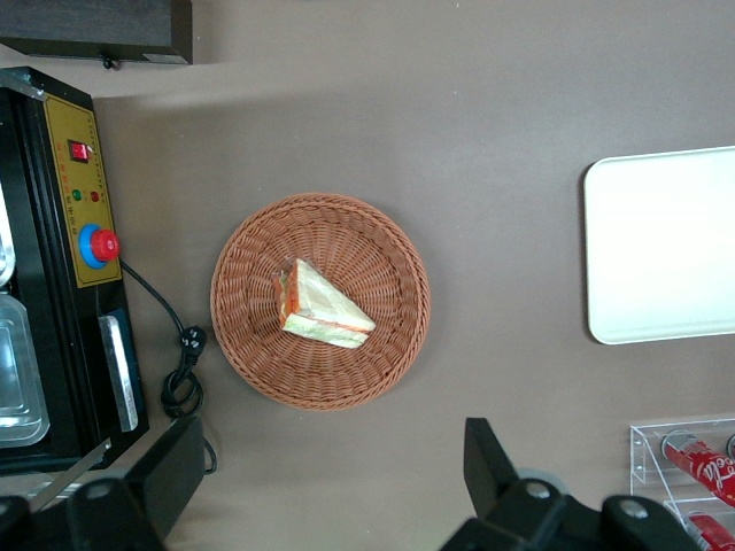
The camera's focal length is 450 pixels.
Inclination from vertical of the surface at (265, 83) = 90°
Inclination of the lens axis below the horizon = 83°
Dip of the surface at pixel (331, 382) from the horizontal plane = 45°
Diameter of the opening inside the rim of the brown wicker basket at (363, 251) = 0.274 metres
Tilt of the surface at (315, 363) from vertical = 86°
